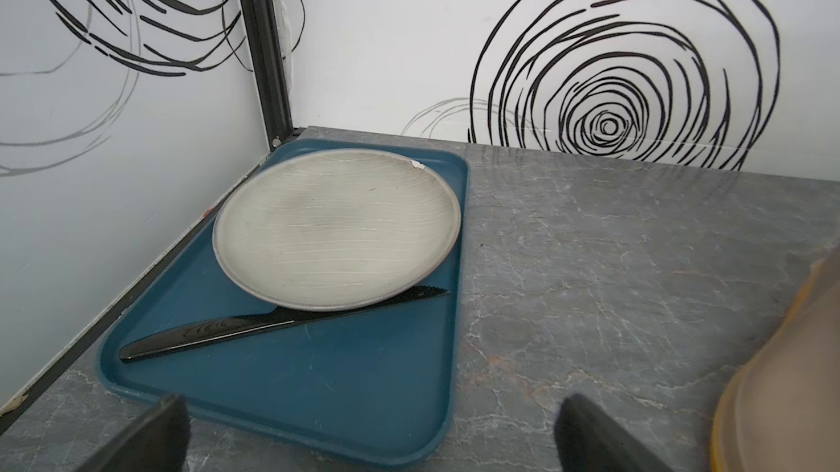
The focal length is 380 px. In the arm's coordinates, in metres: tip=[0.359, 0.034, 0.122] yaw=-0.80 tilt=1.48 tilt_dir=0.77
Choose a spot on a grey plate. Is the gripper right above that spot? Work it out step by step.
Grey plate: pixel (337, 229)
Spot straight below the gripper: below the image
Error right in the image ≈ -0.033 m
Error up in the image ≈ 0.205 m
Image right, in the arm's axes = (cos(yaw), sin(yaw)) = (cos(-0.80), sin(-0.80)) = (0.697, -0.717)
Image up, in the arm's axes = (-sin(yaw), cos(yaw)) = (0.717, 0.697)
Move = error right * image right + error up * image up = -0.033 * (0.697, -0.717) + 0.205 * (0.717, 0.697) = (0.124, 0.167) m
New position = tip + move = (0.359, 0.034) + (0.124, 0.167) = (0.483, 0.201) m
Distance to move = sqrt(0.124^2 + 0.167^2) = 0.208 m
Lined up (within 0.02 m)? 0.208 >= 0.02, so no
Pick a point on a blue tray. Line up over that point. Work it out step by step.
Blue tray: pixel (304, 436)
Spot straight below the gripper: below the image
Error right in the image ≈ -0.040 m
Error up in the image ≈ 0.054 m
Image right, in the arm's axes = (cos(yaw), sin(yaw)) = (cos(-0.80), sin(-0.80)) = (0.697, -0.717)
Image up, in the arm's axes = (-sin(yaw), cos(yaw)) = (0.717, 0.697)
Move = error right * image right + error up * image up = -0.040 * (0.697, -0.717) + 0.054 * (0.717, 0.697) = (0.011, 0.066) m
New position = tip + move = (0.359, 0.034) + (0.011, 0.066) = (0.370, 0.100) m
Distance to move = sqrt(0.011^2 + 0.066^2) = 0.067 m
Lined up to begin with (within 0.02 m)? 0.067 >= 0.02, so no
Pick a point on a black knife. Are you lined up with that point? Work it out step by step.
Black knife: pixel (245, 332)
Spot straight below the gripper: below the image
Error right in the image ≈ -0.087 m
Error up in the image ≈ 0.114 m
Image right, in the arm's axes = (cos(yaw), sin(yaw)) = (cos(-0.80), sin(-0.80)) = (0.697, -0.717)
Image up, in the arm's axes = (-sin(yaw), cos(yaw)) = (0.717, 0.697)
Move = error right * image right + error up * image up = -0.087 * (0.697, -0.717) + 0.114 * (0.717, 0.697) = (0.021, 0.142) m
New position = tip + move = (0.359, 0.034) + (0.021, 0.142) = (0.380, 0.176) m
Distance to move = sqrt(0.021^2 + 0.142^2) = 0.144 m
Lined up (within 0.02 m)? 0.144 >= 0.02, so no
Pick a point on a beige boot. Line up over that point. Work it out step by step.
Beige boot: pixel (826, 407)
Spot straight below the gripper: below the image
Error right in the image ≈ 0.241 m
Error up in the image ≈ 0.060 m
Image right, in the arm's axes = (cos(yaw), sin(yaw)) = (cos(-0.80), sin(-0.80)) = (0.697, -0.717)
Image up, in the arm's axes = (-sin(yaw), cos(yaw)) = (0.717, 0.697)
Move = error right * image right + error up * image up = 0.241 * (0.697, -0.717) + 0.060 * (0.717, 0.697) = (0.211, -0.131) m
New position = tip + move = (0.359, 0.034) + (0.211, -0.131) = (0.570, -0.097) m
Distance to move = sqrt(0.211^2 + (-0.131)^2) = 0.248 m
Lined up to begin with (within 0.02 m)? 0.248 >= 0.02, so no
